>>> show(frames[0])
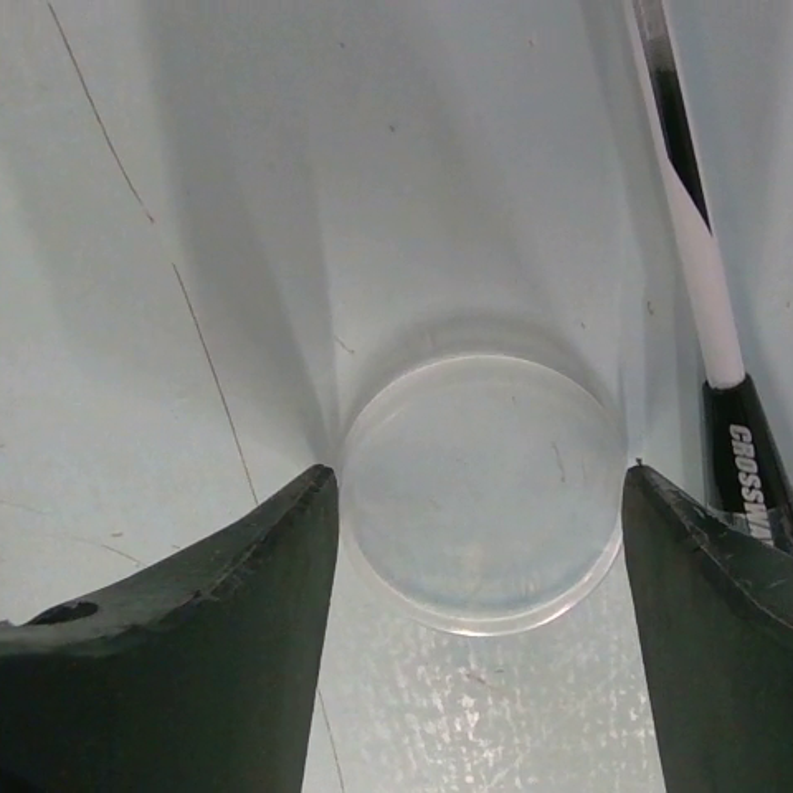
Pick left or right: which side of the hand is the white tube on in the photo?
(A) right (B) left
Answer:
(A) right
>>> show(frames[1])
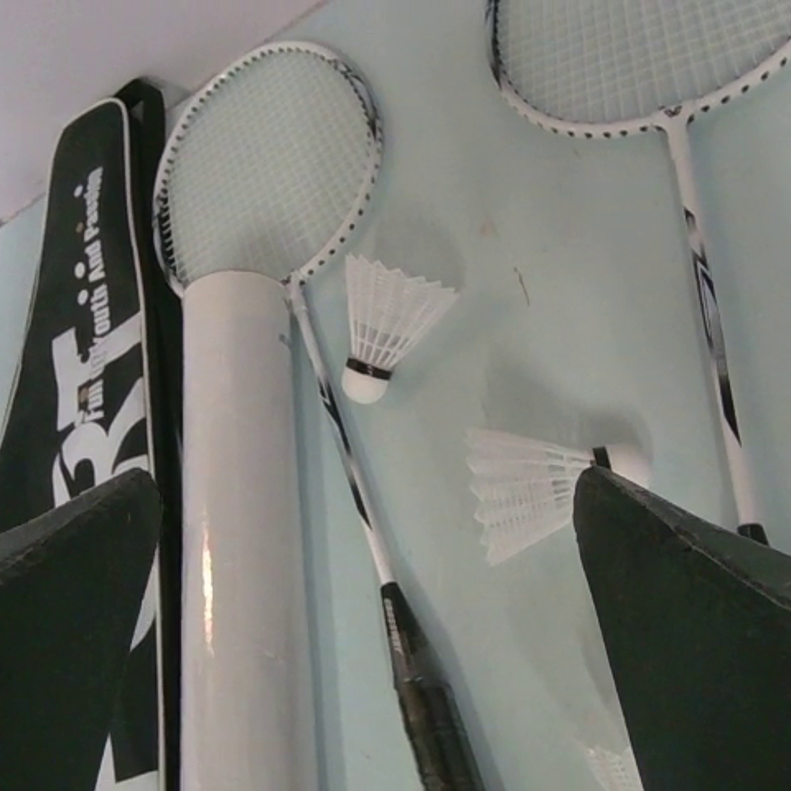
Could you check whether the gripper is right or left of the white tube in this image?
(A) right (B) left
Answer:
(A) right
